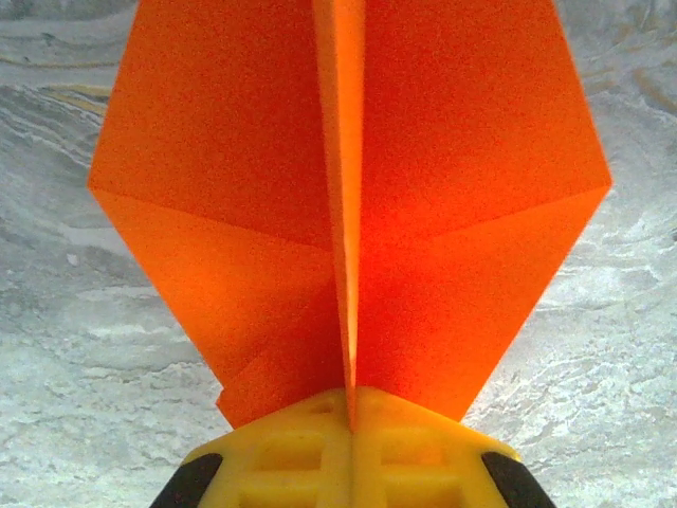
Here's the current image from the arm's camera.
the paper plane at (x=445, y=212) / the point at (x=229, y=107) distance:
39 mm.
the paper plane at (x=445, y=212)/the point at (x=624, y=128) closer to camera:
The paper plane at (x=445, y=212).
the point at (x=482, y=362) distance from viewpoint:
84 mm.
